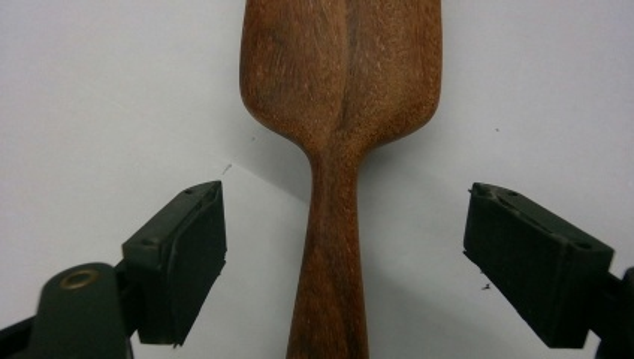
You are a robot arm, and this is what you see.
The z-distance from the camera to the point at [574, 235] is 7 centimetres.
The point at [244, 53] sits 13 centimetres from the camera.
Checking the point at [223, 86] against the point at [326, 289], the farther from the camera turns out to be the point at [223, 86].
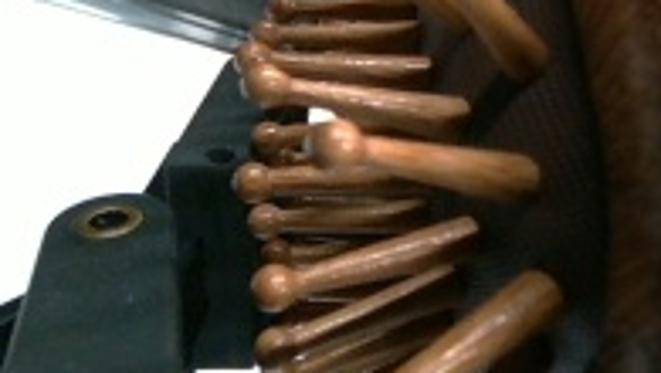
The z-distance from the camera to the point at [574, 306] is 6 centimetres.
The point at [123, 289] sits 7 centimetres from the camera.
Checking the point at [28, 218] against the point at [299, 361], the farther from the camera turns out to be the point at [28, 218].
